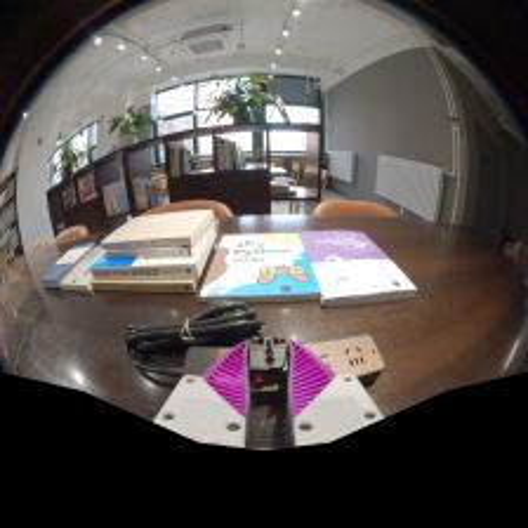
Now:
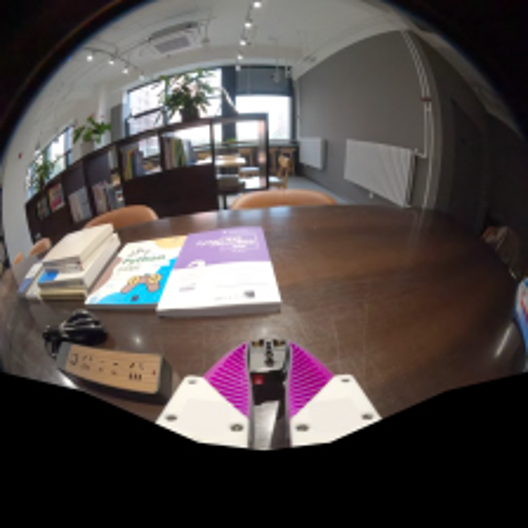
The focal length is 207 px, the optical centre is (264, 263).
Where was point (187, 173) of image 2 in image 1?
[241, 176]
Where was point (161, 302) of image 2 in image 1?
[323, 292]
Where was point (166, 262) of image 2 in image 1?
[296, 256]
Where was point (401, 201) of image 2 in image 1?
[432, 217]
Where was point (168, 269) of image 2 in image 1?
[305, 262]
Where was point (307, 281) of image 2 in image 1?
[419, 277]
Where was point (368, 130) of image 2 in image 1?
[399, 147]
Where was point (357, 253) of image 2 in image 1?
[436, 258]
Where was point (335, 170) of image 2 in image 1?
[366, 185]
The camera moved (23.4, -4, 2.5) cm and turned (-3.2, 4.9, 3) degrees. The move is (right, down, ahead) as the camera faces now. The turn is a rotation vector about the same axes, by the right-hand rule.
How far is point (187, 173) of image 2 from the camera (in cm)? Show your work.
In image 1: (241, 176)
Lens distortion: too large to triangulate
Depth: about 127.7 cm
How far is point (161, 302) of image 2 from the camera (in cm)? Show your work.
In image 1: (323, 292)
Lens distortion: too large to triangulate
Depth: about 29.8 cm
